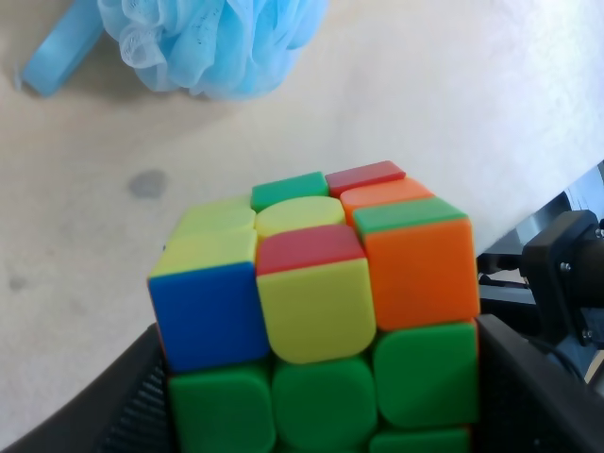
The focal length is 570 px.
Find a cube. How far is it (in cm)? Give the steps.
Location: (425, 365)
Edge pixels: (376, 382), (477, 371)
Size in the image = sqrt((477 - 376)**2 + (382 - 371)**2) = 102 px
True size ~ 1.8 cm
Depth = focal length * true size / size in the image = 570 * 1.8 / 102 = 10.1 cm
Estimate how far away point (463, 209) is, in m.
0.534
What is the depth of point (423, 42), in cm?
50.3
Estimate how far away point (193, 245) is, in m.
0.106
